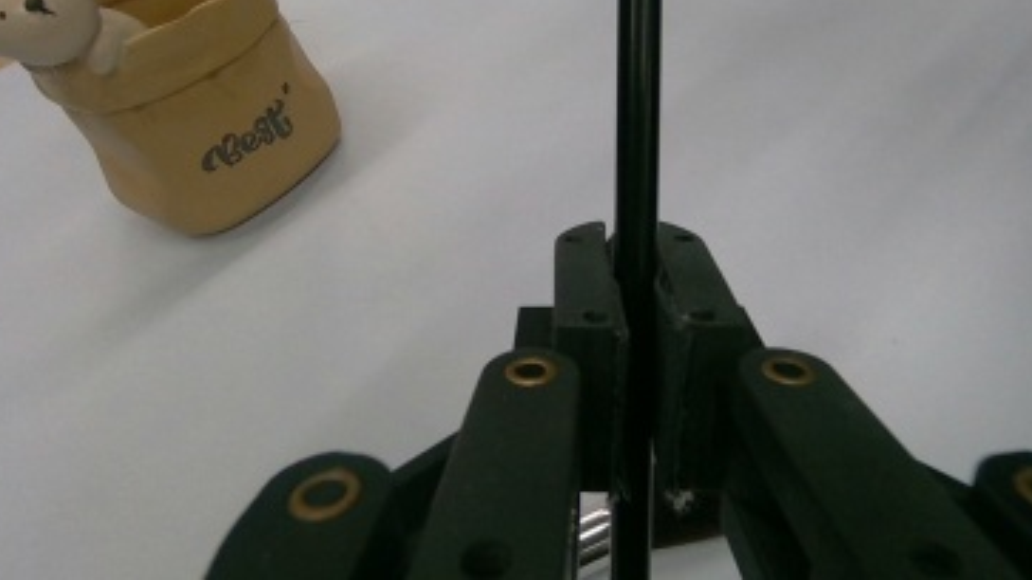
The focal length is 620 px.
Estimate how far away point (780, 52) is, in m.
0.256
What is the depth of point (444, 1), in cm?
30.5
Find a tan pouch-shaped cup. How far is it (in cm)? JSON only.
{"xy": [206, 123], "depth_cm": 19.6}
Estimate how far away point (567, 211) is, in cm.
21.8
